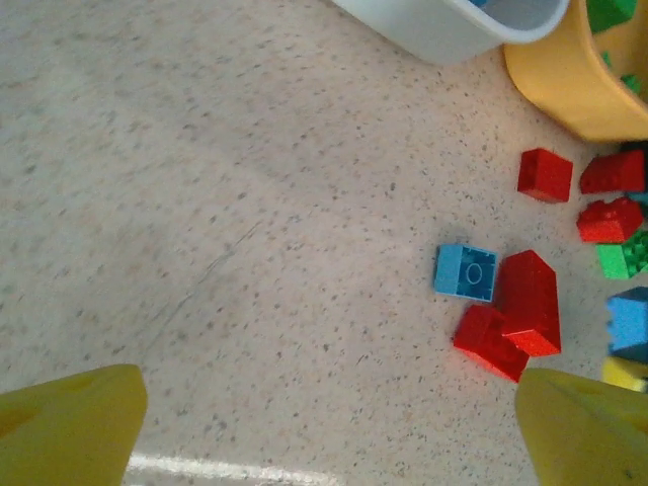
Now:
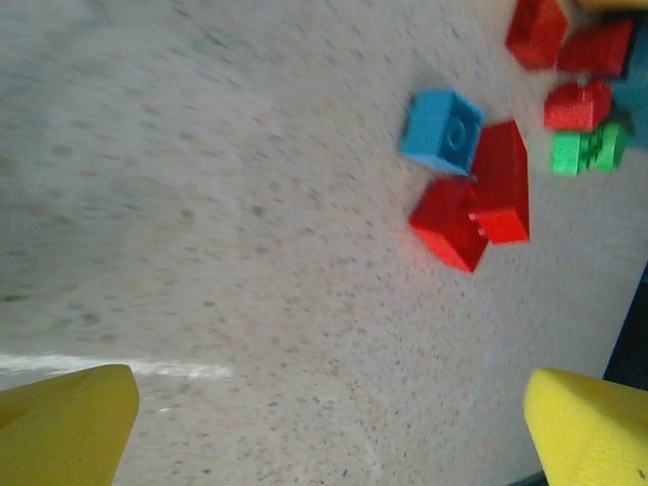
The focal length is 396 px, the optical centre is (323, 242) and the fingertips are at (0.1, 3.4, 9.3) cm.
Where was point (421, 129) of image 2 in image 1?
[445, 273]
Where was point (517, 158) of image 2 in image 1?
[541, 282]
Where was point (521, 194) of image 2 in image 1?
[549, 313]
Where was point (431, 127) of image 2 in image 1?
[451, 271]
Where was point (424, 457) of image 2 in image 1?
out of view
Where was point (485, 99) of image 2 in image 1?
[509, 235]
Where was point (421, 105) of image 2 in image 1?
[443, 255]
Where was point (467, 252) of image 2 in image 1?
[508, 365]
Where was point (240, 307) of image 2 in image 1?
[318, 417]
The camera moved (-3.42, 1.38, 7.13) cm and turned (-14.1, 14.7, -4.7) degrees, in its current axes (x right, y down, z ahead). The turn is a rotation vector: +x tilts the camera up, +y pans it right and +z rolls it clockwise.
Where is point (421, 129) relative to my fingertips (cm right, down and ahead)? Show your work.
Match in image 1: (445, 273)
Lens distortion: small
Corrected for the turn = (445, 273) rotated by (14.1, -14.7, 4.7) degrees = (341, 181)
Disparity in x = 341 - 421 = -80 px
Pixels from centre = 341 - 323 = 18 px
Depth = (focal length · move right - pixels from centre · move ahead) / disparity = (396 · (-3.42) - 18 · 7.13) / (-80) = (-1354.32 - 128.34) / (-80) = -1482.66 / (-80) = 18.5 cm
Right of the camera = (x - centre x) · depth / focal length = (421 - 323) · 18.5 / 396 = 4.6 cm
Down from the camera = (y - centre y) · depth / focal length = (129 - 242) · 18.5 / 396 = -5.3 cm
From the fingertips = (right, down, depth) - fingertips = (4.6, -5.3, 18.5) - (0.1, 3.4, 9.3) = (4.5, -8.7, 9.2) cm
Would closing now pinch that exact spot? no
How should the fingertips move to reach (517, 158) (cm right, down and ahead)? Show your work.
Match in image 1: (541, 282)
Lens distortion: small
Corrected for the turn = (541, 282) rotated by (14.1, -14.7, 4.7) degrees = (423, 197)
Disparity in x = 423 - 517 = -94 px
Pixels from centre = 423 - 323 = 100 px
Depth = (focal length · move right - pixels from centre · move ahead) / disparity = (396 · (-3.42) - 100 · 7.13) / (-94) = (-1354.32 - 713) / (-94) = -2067.32 / (-94) = 22.0 cm
Right of the camera = (x - centre x) · depth / focal length = (517 - 323) · 22.0 / 396 = 10.8 cm
Down from the camera = (y - centre y) · depth / focal length = (158 - 242) · 22.0 / 396 = -4.7 cm
From the fingertips = (right, down, depth) - fingertips = (10.8, -4.7, 22.0) - (0.1, 3.4, 9.3) = (10.7, -8.1, 12.7) cm
Would closing now pinch that exact spot? no
